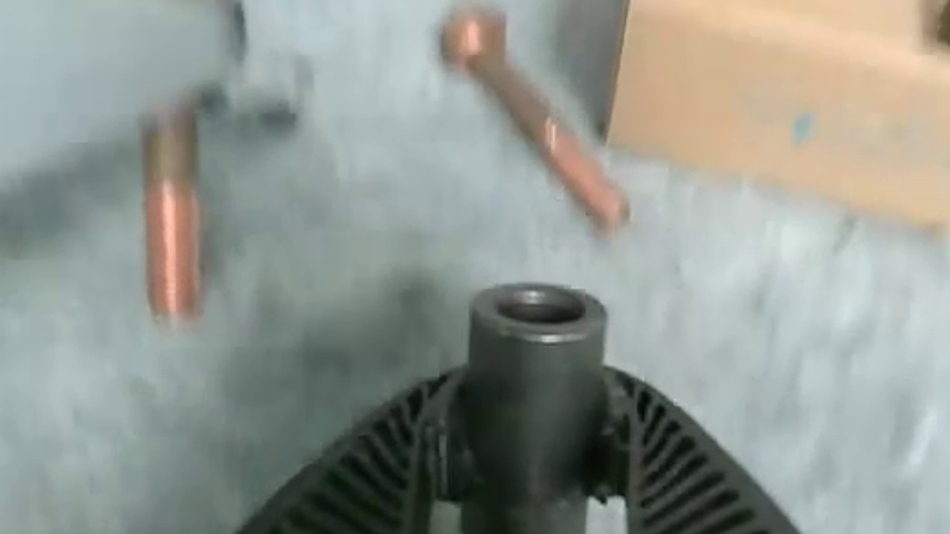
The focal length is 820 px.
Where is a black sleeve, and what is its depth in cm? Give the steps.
Position in the image: (535, 397)
Opposite edges: (450, 411), (602, 435)
Apparent size = sqrt((602 - 450)^2 + (435 - 411)^2) = 154 px
Physical size ≈ 2.1 cm
Distance = focal length * physical size / apparent size = 820 * 2.1 / 154 = 11.2 cm
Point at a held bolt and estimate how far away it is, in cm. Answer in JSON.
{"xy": [169, 203], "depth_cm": 15.7}
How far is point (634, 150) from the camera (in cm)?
21.6
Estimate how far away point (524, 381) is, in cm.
10.5
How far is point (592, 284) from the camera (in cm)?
19.7
